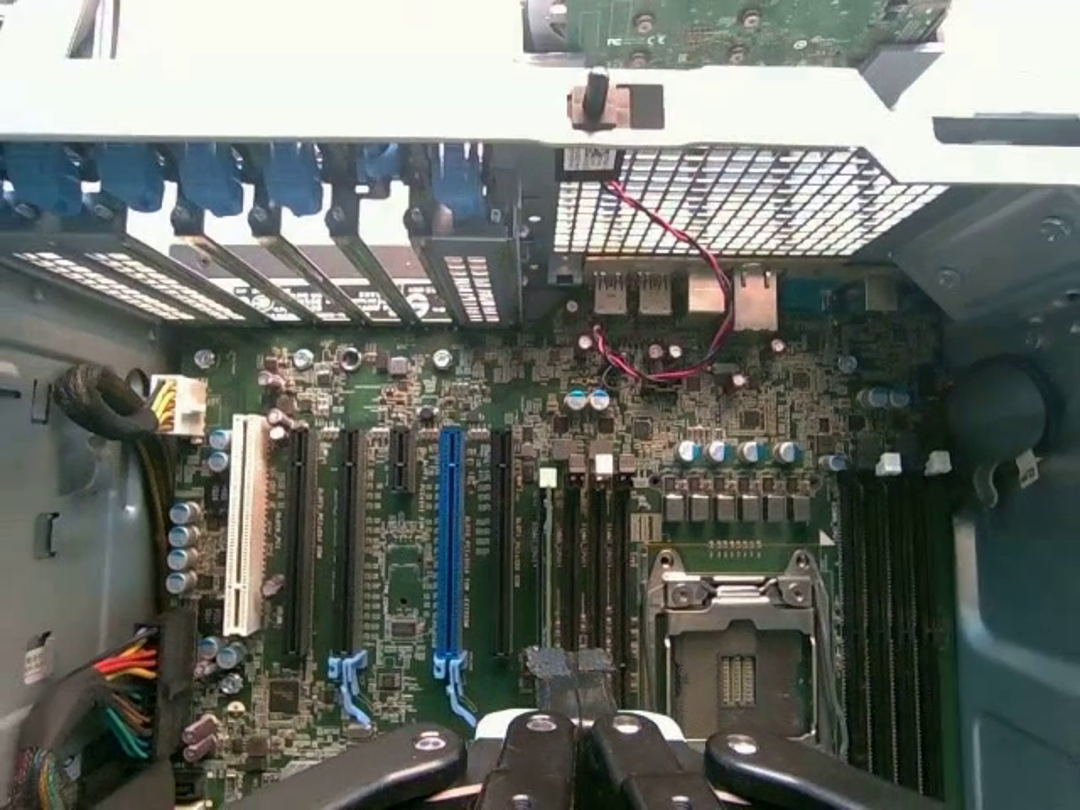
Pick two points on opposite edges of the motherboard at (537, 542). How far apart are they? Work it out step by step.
Real span ≈ 30.8 cm
Endpoints: (175, 546), (931, 539)
Apparent span = √((931 − 175)² + (546 − 539)²) = 756 px
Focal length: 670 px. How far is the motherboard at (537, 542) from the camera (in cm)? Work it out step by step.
Distance from the camera = focal length × real span / apparent span = 670 × 30.8 / 756 = 27.3 cm
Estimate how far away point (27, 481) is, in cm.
20.6
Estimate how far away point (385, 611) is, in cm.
27.1
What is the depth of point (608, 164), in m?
0.147
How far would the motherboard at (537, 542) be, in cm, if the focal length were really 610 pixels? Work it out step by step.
Distance from the camera = focal length × real span / apparent span = 610 × 30.8 / 756 = 24.9 cm
